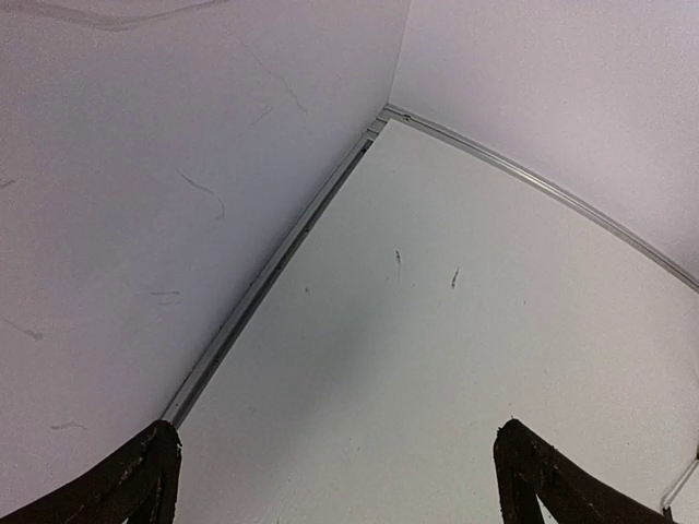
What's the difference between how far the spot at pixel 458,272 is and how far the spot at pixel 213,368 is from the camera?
~6.3 centimetres
